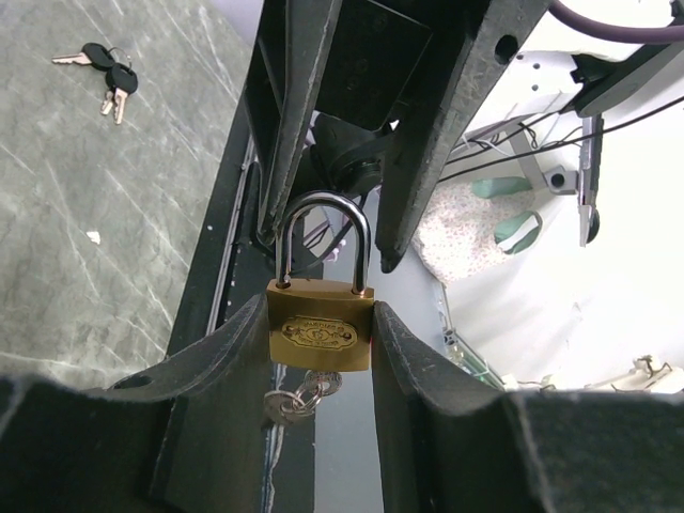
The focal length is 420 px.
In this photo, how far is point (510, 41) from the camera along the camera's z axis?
0.434 ft

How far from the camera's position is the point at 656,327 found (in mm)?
1330

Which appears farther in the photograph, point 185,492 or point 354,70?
point 354,70

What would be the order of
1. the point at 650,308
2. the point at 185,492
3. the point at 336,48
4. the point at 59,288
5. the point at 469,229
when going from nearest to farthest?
the point at 185,492 < the point at 336,48 < the point at 59,288 < the point at 469,229 < the point at 650,308

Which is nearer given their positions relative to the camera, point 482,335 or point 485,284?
point 485,284

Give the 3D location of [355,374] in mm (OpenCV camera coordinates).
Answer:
(16, 129, 467)

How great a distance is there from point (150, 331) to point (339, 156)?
23.1cm

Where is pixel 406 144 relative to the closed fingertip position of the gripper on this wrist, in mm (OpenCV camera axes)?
(30, -59, 1)

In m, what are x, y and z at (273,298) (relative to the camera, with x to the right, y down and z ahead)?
(-0.023, 0.013, 0.143)

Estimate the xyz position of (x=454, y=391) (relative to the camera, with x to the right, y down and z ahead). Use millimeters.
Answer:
(20, 23, 71)

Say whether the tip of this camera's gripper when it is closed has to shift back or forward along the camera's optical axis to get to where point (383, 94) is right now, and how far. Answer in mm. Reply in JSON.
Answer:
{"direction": "forward", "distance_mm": 23}

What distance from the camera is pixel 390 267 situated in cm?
14.0

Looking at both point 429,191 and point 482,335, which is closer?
point 429,191

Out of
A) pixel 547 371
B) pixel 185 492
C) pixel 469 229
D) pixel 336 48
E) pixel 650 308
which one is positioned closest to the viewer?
pixel 185 492

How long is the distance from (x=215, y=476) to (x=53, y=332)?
0.204 m

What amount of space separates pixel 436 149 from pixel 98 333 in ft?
0.741

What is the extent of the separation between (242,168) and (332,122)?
0.113 metres

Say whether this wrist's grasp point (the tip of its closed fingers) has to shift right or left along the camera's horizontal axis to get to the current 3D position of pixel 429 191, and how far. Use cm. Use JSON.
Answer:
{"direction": "right", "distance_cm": 3.4}

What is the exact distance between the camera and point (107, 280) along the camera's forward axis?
10.53 inches

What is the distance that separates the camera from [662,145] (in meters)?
0.909

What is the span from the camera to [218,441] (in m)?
0.077

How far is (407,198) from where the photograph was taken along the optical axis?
5.27 inches

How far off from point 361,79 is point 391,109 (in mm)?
19

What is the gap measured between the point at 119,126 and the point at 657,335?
1626 mm

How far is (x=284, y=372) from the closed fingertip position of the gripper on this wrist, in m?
0.234

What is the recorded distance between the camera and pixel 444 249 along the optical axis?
84.1 cm

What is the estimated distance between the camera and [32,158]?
0.845 feet
